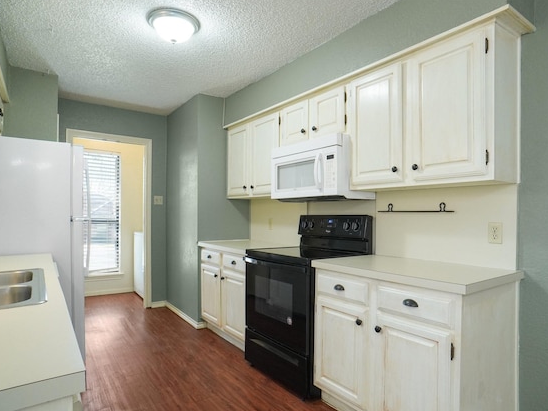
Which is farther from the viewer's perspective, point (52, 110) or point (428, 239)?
point (52, 110)

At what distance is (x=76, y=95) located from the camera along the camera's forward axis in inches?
153

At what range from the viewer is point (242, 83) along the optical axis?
3504 mm

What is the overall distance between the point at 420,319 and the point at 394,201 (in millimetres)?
963

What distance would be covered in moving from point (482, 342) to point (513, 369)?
15.5 inches

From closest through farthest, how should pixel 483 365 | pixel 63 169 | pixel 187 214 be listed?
1. pixel 483 365
2. pixel 63 169
3. pixel 187 214

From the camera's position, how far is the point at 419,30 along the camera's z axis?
1.99 m

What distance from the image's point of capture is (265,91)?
3.29 m

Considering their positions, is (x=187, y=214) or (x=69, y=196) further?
(x=187, y=214)

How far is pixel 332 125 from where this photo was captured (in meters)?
2.53

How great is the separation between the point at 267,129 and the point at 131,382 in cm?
232

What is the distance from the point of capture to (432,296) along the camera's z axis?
1.59 meters

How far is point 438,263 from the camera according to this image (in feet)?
6.82

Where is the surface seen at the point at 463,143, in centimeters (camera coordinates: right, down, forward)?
(96, -32, 179)

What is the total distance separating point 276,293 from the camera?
2493mm

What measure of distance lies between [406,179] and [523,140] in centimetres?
59

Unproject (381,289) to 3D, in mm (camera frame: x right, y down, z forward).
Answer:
(558, 437, 1820)

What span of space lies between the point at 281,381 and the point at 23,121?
10.0 feet

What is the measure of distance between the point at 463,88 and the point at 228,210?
2.67 m

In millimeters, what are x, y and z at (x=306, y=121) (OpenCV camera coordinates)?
(257, -665, 2786)

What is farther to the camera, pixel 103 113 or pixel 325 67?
pixel 103 113

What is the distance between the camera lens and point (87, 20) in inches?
93.2

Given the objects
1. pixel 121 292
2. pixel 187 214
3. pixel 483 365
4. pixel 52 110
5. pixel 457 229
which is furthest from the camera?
pixel 121 292
